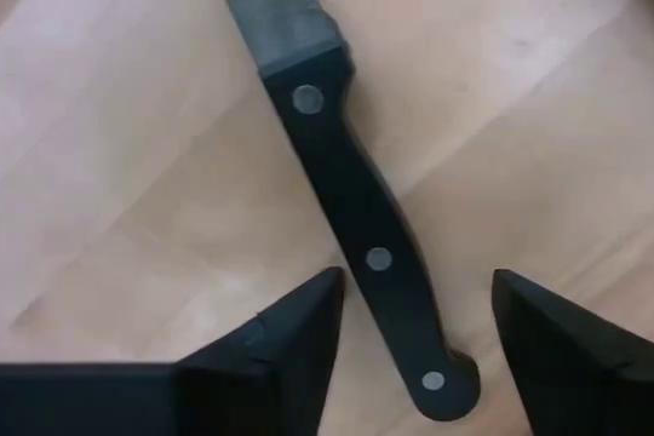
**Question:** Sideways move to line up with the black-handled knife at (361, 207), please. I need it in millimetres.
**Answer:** Left: 16 millimetres

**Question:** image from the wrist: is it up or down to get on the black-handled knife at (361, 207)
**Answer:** Up

